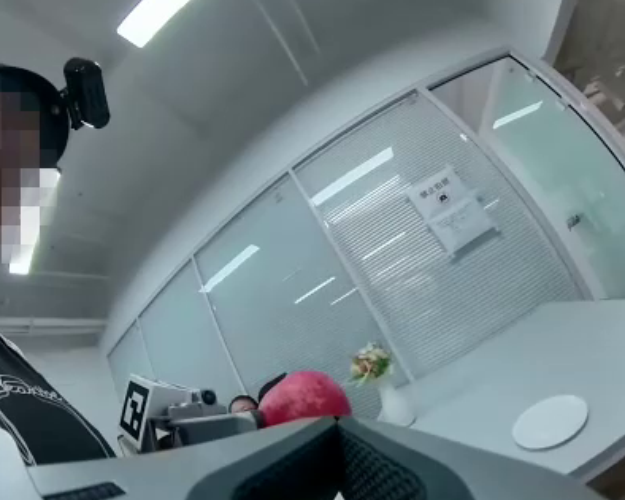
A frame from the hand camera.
**What depth does the camera see point (x=245, y=321) at (feet)? A rough figure will do.**
Approximately 6 feet.

**Who's farther from the camera here, point (x=195, y=386) or point (x=241, y=418)?**
I think point (x=195, y=386).

**If I'm looking through this camera, how far away is point (x=437, y=272) (feet)? A rough figure will do.**
4 feet or so.

**Estimate how far from the lens point (x=302, y=354) is. Give it in feet. A rough figure will do.**
Approximately 5 feet.

**Quick sanity check: point (x=365, y=376) more than 1.1 feet out from the camera?**
Yes.

**Give an estimate of the distance between point (x=365, y=376) and point (x=302, y=354). Give it in feet. A rough figure will do.**
Roughly 3 feet.

**Give me the range from the camera to point (x=237, y=369). Give it in feet. A rough figure will do.**
Looks like 5 feet.

